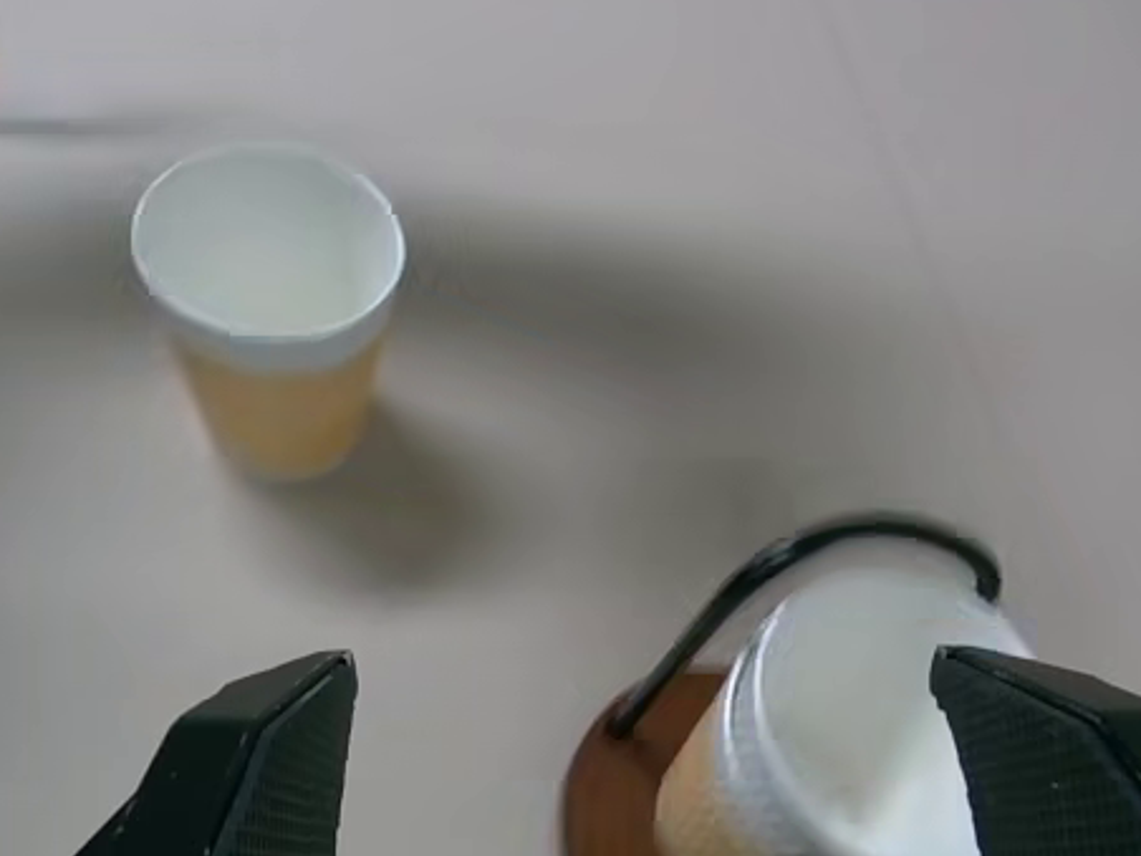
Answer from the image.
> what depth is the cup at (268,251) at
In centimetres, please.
30.3 centimetres
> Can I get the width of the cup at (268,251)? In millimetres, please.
71 millimetres
